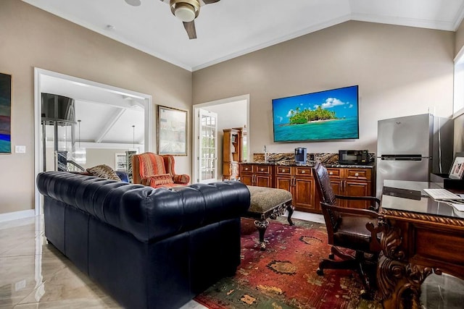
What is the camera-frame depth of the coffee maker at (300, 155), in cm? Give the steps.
Edge pixels: (300, 147), (300, 164)
Actual size parallel to the image plane ≈ 32.5 cm
Size in the image = 164 − 147 = 17 px
Focal length ≈ 220 px
Distance = focal length × actual size / size in the image = 220 × 32.5 / 17 = 420.6 cm
